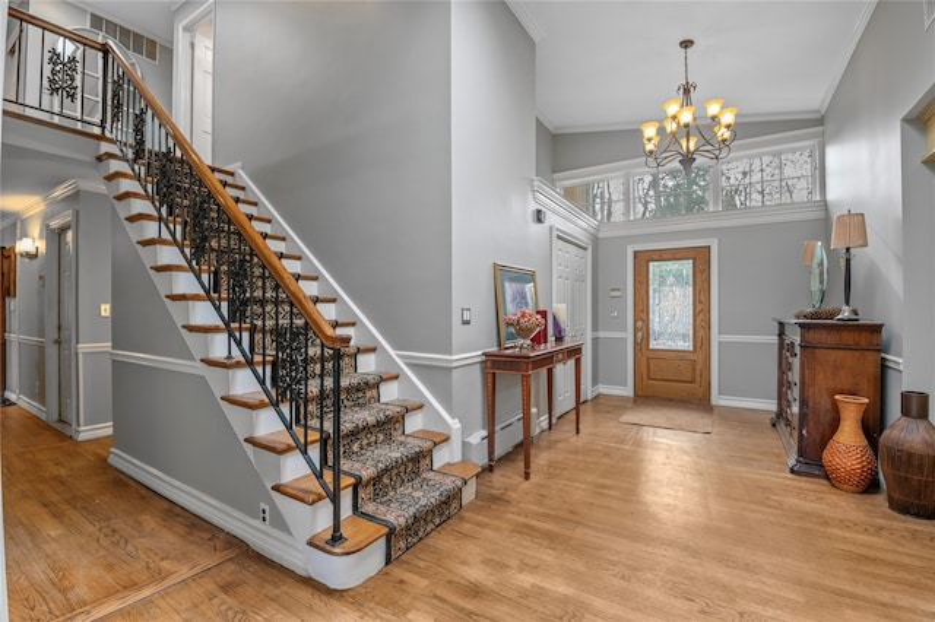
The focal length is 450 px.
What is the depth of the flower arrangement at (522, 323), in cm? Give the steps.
Endpoints: (504, 324), (546, 324)
Physical span ≈ 32.0 cm
Apparent span = 546 - 504 = 42 px
Depth = focal length × physical span / apparent span = 450 × 32.0 / 42 = 342.9 cm
